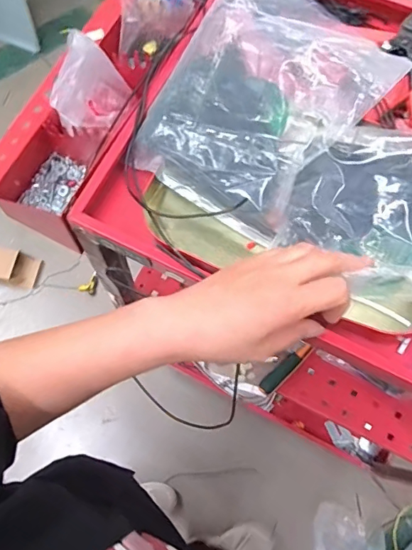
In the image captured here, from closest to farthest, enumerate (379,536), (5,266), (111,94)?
(111,94)
(379,536)
(5,266)

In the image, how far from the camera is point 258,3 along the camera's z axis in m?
0.486

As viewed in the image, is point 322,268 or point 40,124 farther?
point 40,124

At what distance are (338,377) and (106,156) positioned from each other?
1.705 feet

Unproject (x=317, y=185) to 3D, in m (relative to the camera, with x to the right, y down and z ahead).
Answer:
(0.105, -0.084, 0.438)

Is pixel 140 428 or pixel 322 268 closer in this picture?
pixel 322 268

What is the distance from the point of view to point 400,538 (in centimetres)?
120.9

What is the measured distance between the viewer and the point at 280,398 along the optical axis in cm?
121.1

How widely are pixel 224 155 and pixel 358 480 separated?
1085 mm

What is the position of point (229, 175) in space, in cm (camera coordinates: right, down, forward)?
(2.2, -9.7, 44.1)

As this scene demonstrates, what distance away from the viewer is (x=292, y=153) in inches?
17.23

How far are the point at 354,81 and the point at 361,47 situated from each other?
41 millimetres

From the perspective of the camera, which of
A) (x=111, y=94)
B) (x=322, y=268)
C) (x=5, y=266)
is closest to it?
(x=322, y=268)

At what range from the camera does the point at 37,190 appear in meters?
0.554

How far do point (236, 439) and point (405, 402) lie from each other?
596 millimetres

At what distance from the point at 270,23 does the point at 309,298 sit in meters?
0.321

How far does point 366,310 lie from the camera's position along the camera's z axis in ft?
1.564

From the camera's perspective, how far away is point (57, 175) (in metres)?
0.562

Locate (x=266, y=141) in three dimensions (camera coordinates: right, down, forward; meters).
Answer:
(0.057, -0.129, 0.444)

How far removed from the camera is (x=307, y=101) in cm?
47.1

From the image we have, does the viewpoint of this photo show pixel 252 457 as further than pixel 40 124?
Yes

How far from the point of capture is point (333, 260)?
0.361 metres

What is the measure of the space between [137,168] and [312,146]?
17.5 centimetres
